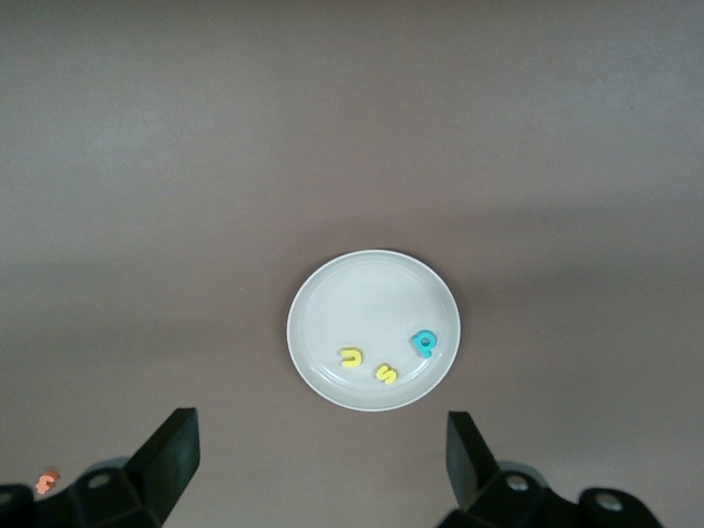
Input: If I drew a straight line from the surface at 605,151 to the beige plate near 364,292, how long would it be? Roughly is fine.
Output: roughly 31 centimetres
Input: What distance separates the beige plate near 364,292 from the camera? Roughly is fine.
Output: I'd estimate 49 centimetres.
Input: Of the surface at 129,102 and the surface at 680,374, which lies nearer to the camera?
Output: Looks like the surface at 129,102.
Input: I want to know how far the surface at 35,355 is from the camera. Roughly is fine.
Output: The camera is 52 centimetres from the surface at 35,355.
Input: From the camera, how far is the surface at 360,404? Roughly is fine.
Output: 51 centimetres, roughly.
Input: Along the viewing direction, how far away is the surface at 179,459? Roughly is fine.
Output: Maybe 13 centimetres.
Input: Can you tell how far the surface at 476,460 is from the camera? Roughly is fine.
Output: The depth is 12 centimetres.
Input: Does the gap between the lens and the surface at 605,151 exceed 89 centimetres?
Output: no
